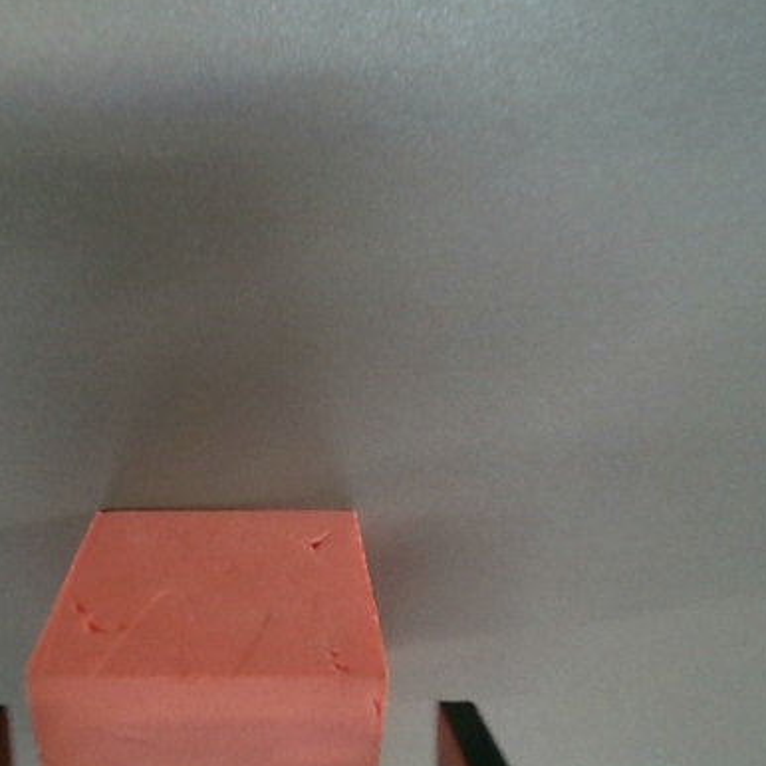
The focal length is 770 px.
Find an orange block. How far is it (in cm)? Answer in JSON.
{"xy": [211, 677], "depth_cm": 13.1}
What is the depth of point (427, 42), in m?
0.14
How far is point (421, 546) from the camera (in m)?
0.19
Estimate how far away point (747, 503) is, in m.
0.18
